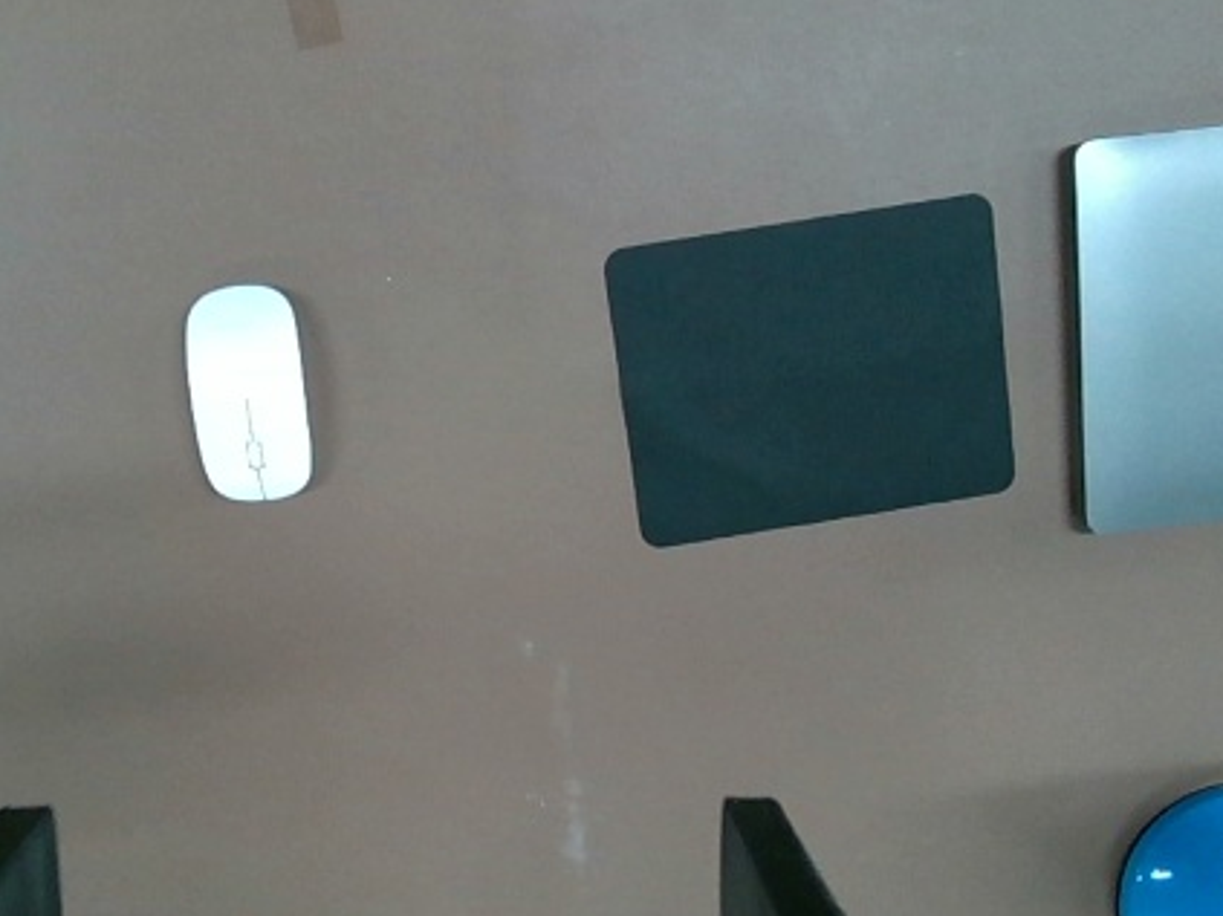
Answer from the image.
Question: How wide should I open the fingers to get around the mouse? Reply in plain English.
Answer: Just about 6.2 centimetres.

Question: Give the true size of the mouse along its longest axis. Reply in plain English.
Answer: 11.3 centimetres, roughly.

